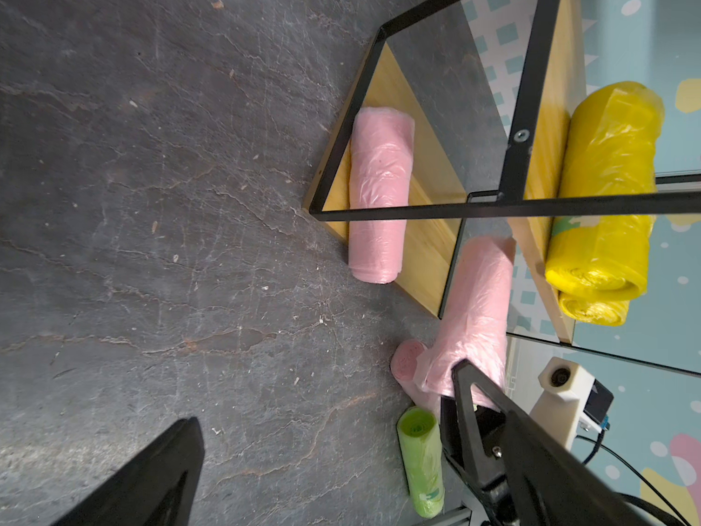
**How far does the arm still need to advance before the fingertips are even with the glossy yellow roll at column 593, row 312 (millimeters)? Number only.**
138

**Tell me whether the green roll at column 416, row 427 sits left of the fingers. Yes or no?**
No

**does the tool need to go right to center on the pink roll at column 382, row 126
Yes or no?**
Yes

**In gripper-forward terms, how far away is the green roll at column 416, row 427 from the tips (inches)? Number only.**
8.5

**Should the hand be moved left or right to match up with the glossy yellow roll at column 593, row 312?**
right

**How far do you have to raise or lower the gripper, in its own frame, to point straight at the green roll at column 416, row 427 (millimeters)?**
down: 283

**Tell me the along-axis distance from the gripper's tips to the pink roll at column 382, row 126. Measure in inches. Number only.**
9.3

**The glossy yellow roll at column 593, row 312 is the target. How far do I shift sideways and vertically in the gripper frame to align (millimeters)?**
right: 191, down: 54

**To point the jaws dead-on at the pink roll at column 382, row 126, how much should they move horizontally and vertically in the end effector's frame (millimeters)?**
right: 31, up: 64

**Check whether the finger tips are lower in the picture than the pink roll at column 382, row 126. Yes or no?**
Yes

